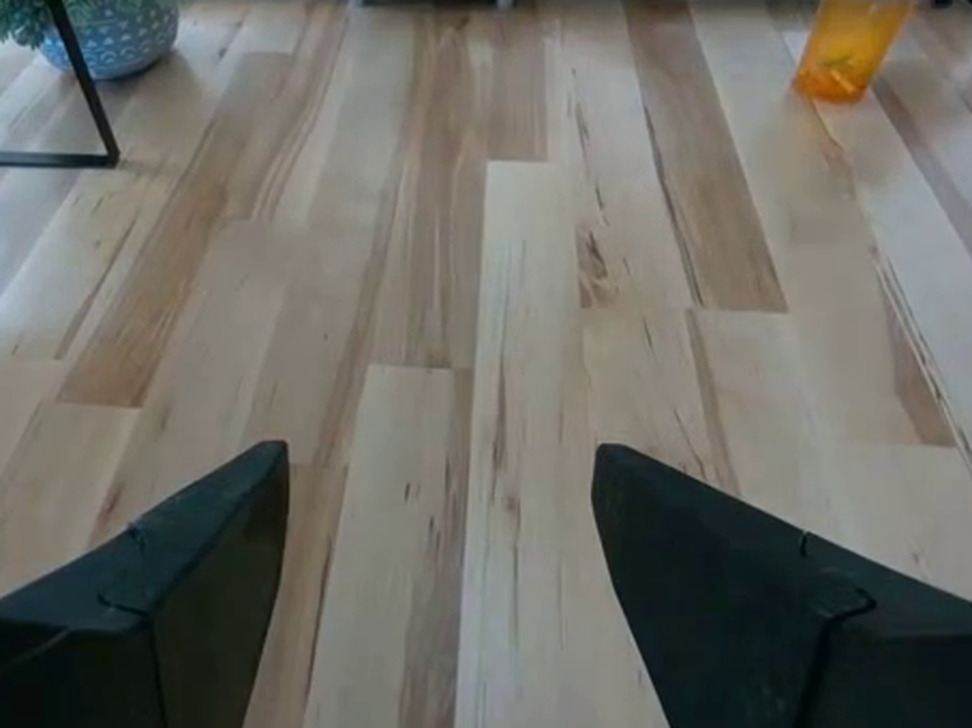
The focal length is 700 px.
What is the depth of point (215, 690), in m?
0.07
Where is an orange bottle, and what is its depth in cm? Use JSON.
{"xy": [838, 48], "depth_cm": 38.3}
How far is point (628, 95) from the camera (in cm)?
41.2
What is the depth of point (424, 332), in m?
0.30
